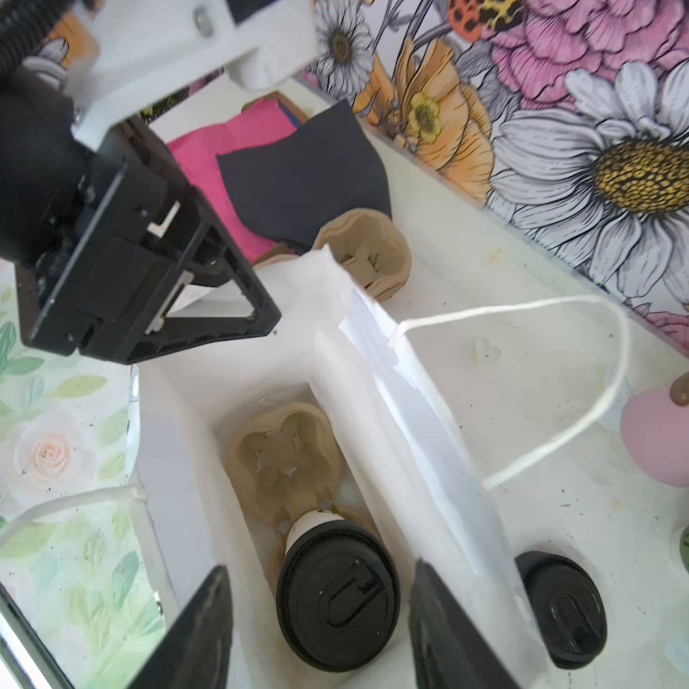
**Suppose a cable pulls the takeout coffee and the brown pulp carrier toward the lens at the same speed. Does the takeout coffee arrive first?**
yes

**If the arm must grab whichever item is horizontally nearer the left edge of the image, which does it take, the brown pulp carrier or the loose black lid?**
the brown pulp carrier

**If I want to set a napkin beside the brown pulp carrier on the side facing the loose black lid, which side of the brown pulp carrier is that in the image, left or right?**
right

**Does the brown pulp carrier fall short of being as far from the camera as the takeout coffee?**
no

